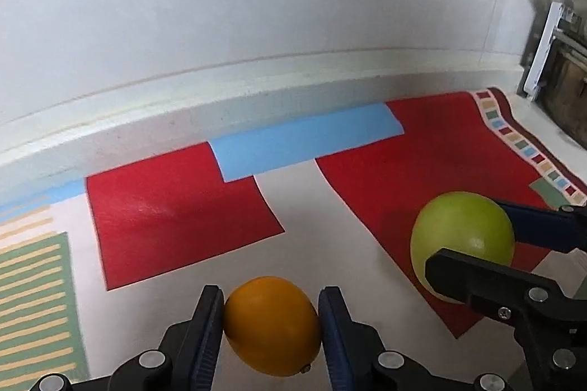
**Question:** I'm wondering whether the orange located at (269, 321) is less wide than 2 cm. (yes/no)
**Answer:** no

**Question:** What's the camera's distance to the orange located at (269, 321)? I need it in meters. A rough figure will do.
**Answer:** 0.11 m

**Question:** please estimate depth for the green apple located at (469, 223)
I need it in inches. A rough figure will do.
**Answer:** 5 in

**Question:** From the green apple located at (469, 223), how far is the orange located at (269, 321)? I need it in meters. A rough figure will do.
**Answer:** 0.09 m

